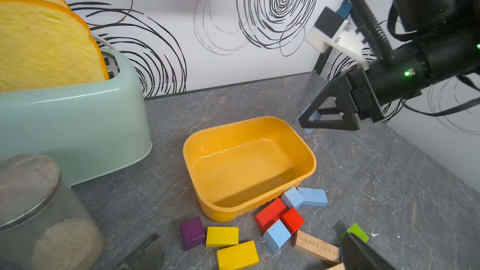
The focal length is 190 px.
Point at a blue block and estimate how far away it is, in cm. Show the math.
Location: (277, 234)
Endpoints: (267, 244), (286, 228)
Apparent size = √((286 - 267)² + (244 - 228)²) = 25 px
Actual size ≈ 3.9 cm
Distance = focal length · actual size / apparent size = 190 · 3.9 / 25 = 29.6 cm
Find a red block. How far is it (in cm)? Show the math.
Location: (271, 214)
Endpoints: (258, 225), (283, 203)
Apparent size = √((283 - 258)² + (225 - 203)²) = 33 px
Actual size ≈ 6.1 cm
Distance = focal length · actual size / apparent size = 190 · 6.1 / 33 = 35.1 cm
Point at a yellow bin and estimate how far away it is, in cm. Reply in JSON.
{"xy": [248, 159], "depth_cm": 43.1}
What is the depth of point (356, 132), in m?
0.607
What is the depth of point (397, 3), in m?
0.204
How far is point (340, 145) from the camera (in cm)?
54.4
